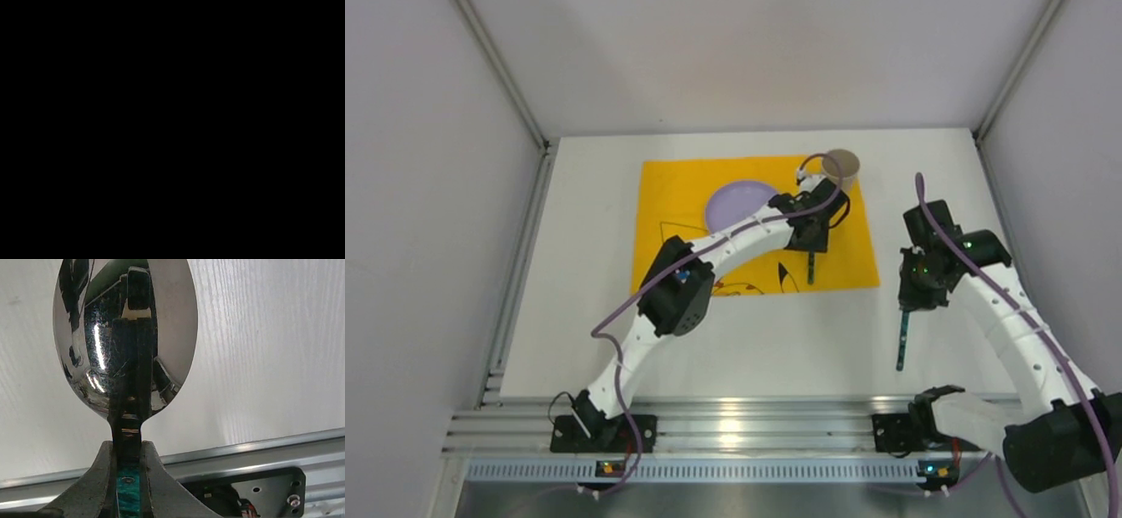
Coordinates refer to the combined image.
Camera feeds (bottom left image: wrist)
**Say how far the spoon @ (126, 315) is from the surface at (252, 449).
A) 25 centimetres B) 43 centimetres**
A) 25 centimetres

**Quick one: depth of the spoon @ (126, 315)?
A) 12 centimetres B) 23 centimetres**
A) 12 centimetres

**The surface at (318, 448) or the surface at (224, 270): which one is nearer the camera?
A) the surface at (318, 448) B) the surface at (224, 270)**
B) the surface at (224, 270)

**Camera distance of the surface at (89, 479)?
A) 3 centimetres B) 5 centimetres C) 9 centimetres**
C) 9 centimetres

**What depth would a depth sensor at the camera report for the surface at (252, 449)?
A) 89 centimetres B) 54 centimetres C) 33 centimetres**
C) 33 centimetres

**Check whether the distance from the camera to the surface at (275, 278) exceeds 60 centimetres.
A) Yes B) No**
B) No

